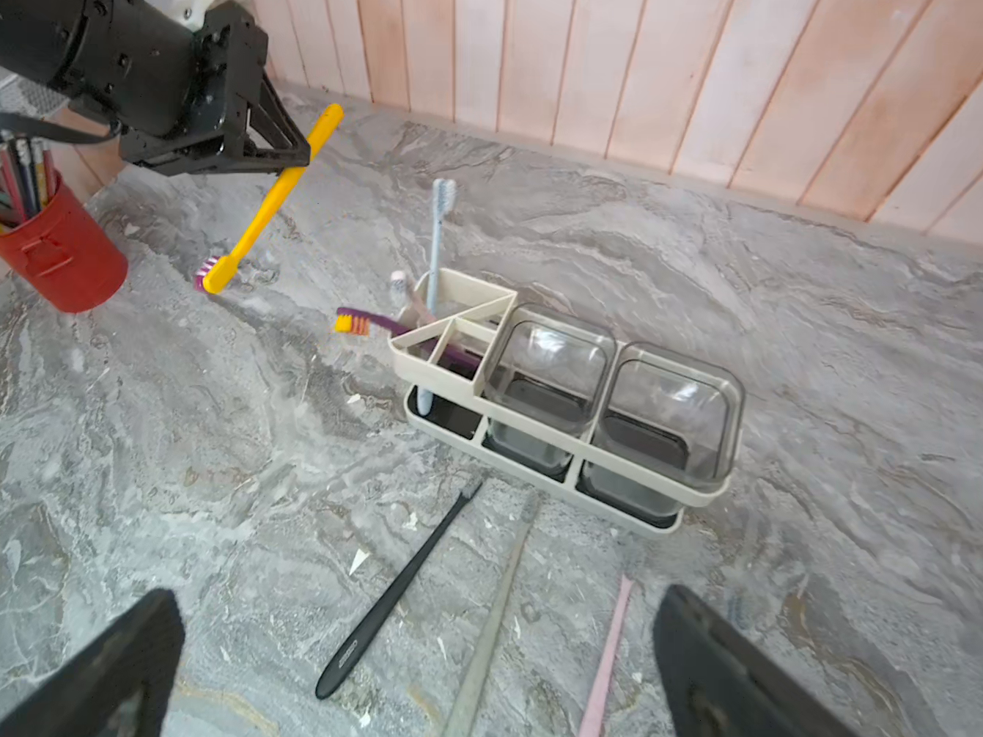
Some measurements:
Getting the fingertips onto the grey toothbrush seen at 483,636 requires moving 4.2 cm to the right, 24.5 cm down and 16.2 cm forward.
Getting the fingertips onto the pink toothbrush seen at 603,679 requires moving 12.0 cm to the right, 24.9 cm down and 13.7 cm forward.
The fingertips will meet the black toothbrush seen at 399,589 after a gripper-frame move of 1.8 cm to the left, 23.7 cm down and 19.0 cm forward.
